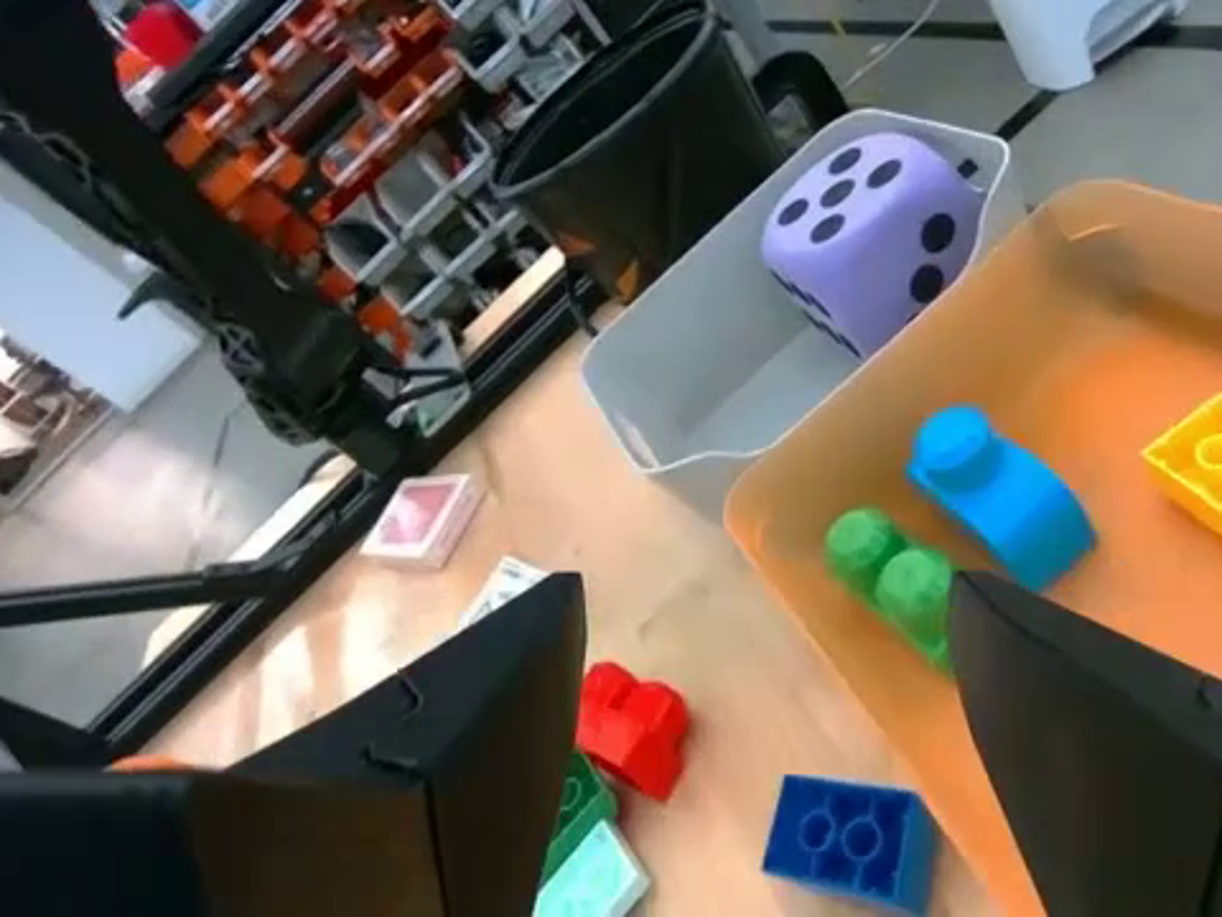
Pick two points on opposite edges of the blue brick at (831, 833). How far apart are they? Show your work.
True size ≈ 5.0 cm
Edge pixels: (775, 819), (933, 859)
Size in the image = √((933 − 775)² + (859 − 819)²) = 163 px
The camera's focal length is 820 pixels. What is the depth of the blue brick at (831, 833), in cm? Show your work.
Depth = focal length × true size ÷ size in the image = 820 × 5.0 ÷ 163 = 25.2 cm
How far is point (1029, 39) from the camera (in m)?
1.811
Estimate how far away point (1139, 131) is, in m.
1.636
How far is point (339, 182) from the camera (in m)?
1.990
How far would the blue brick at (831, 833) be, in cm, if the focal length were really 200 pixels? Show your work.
Depth = focal length × true size ÷ size in the image = 200 × 5.0 ÷ 163 = 6.1 cm
